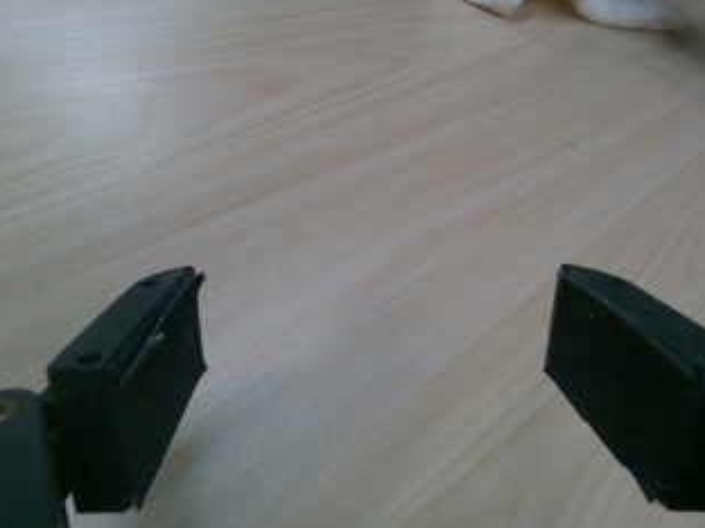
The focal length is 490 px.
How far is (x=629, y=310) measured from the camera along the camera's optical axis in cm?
8.2

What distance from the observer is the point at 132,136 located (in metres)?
0.174

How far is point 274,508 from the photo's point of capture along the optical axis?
4.70 inches

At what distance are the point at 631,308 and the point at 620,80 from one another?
0.955 ft

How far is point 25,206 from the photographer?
14.7cm

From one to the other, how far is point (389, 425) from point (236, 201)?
9.1cm

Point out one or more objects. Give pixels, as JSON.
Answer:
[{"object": "cloth", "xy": [581, 5]}]

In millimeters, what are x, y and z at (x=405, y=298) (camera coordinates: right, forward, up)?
(18, 168, -12)

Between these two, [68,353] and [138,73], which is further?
[138,73]

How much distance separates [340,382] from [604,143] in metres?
0.207

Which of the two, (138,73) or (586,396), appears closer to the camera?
(586,396)

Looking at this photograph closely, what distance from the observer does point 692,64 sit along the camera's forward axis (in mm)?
364

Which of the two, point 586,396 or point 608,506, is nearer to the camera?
point 586,396

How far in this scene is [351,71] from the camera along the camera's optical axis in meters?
0.237

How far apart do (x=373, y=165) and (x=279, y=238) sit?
5.8cm

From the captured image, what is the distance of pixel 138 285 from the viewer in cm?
8.5

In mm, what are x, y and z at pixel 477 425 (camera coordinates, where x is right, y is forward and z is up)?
(37, 148, -48)

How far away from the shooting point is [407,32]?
0.276 m
